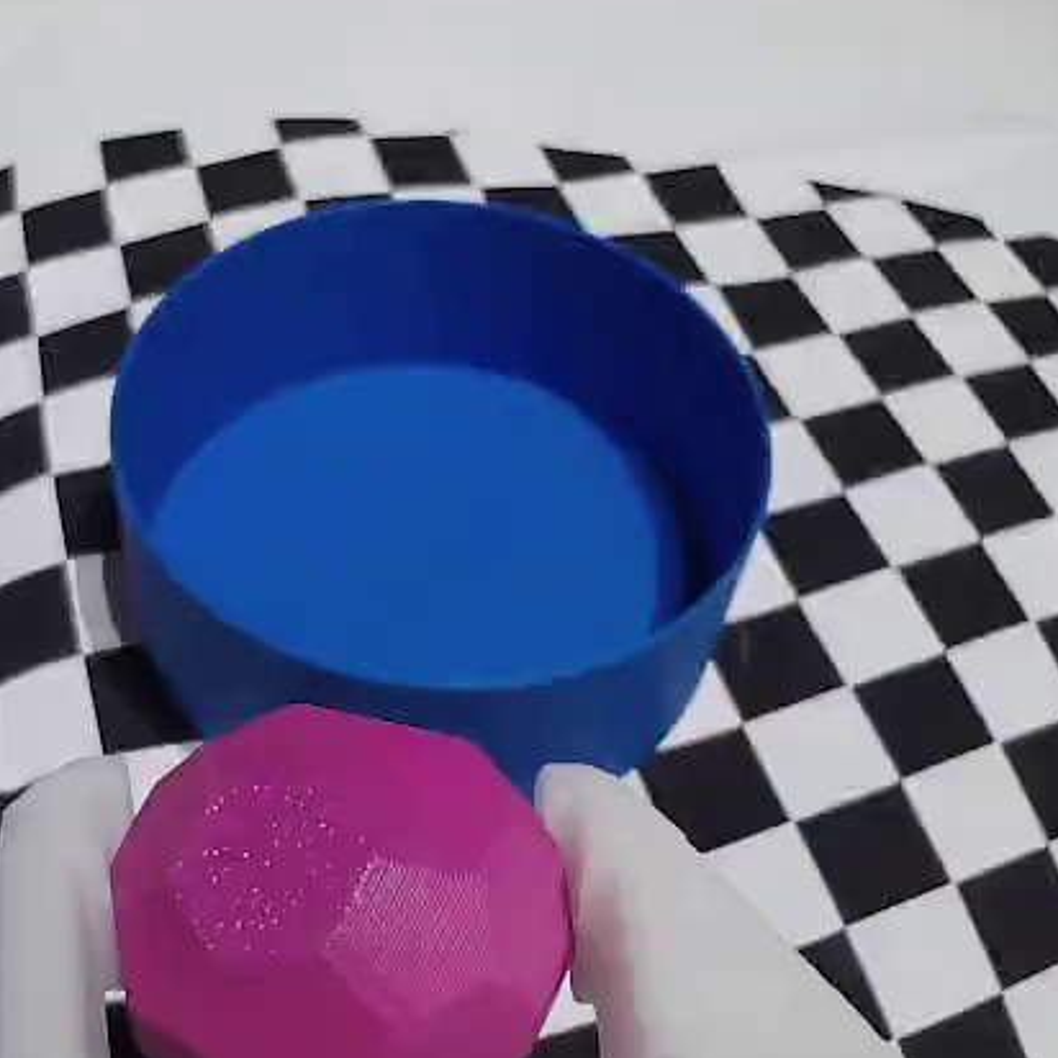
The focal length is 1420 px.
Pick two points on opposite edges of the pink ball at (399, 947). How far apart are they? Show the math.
Actual span ~ 3.5 cm
Endpoints: (115, 891), (560, 980)
Span in pixels = sqrt((560 - 115)**2 + (980 - 891)**2) = 454 px
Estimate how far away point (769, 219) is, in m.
0.304
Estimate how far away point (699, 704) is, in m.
0.226
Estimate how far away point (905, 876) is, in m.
0.203
